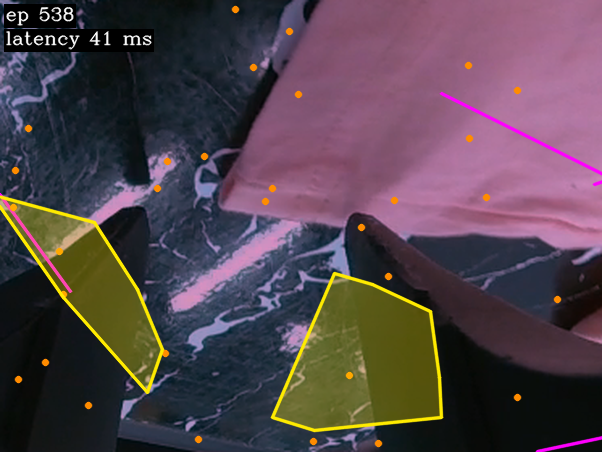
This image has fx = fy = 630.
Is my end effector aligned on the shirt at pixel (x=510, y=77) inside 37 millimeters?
Nope
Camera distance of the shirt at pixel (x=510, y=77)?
138 millimeters from the camera.
